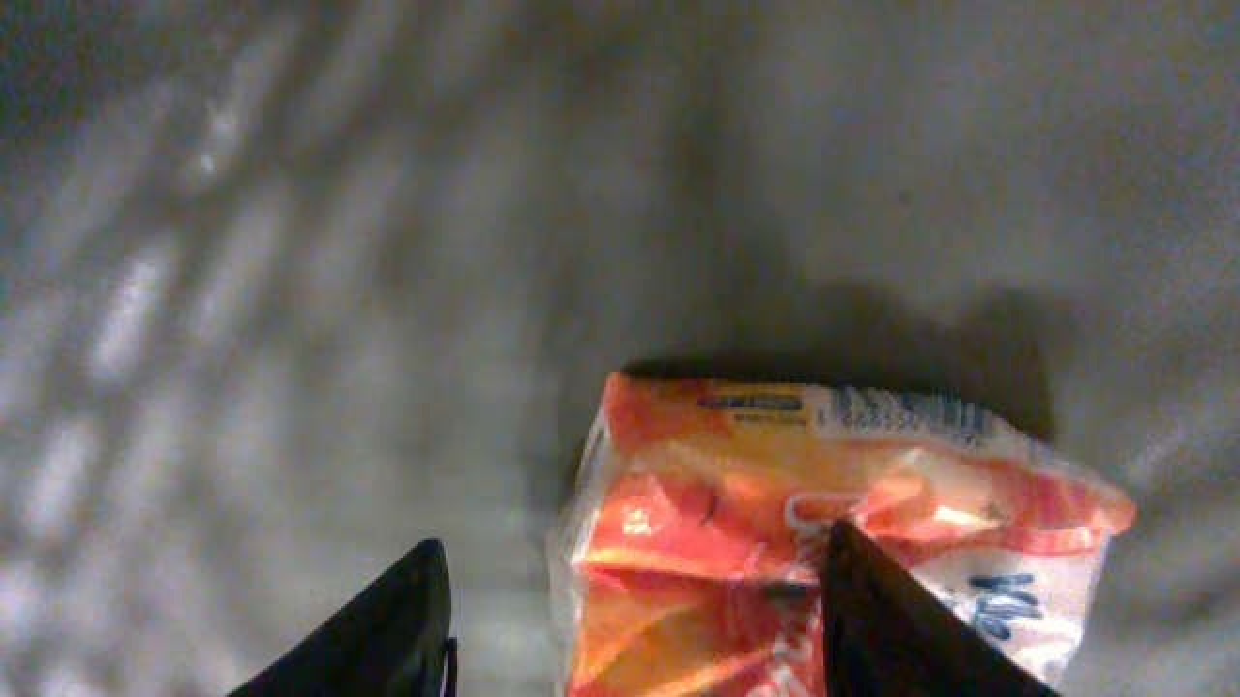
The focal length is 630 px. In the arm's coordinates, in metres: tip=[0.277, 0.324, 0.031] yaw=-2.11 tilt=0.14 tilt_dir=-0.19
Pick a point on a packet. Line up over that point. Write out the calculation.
Packet: pixel (729, 465)
Where the gripper would land: (616, 572)
Offset right in the picture ≈ 0.015 m
Offset up in the picture ≈ 0.022 m
Picture right, in the arm's axes = (cos(yaw), sin(yaw)) = (cos(-2.11), sin(-2.11)) = (-0.513, -0.858)
Picture up, in the arm's axes = (-sin(yaw), cos(yaw)) = (0.858, -0.513)
Move = offset right × picture right + offset up × picture up = 0.015 × (-0.513, -0.858) + 0.022 × (0.858, -0.513) = (0.011, -0.024) m
Goal = tip + move = (0.277, 0.324) + (0.011, -0.024) = (0.288, 0.300) m
Length of the move = √(0.011² + (-0.024)²) = 0.026 m
Lined up before the move (within 0.02 m)? 0.026 ≥ 0.02, so no
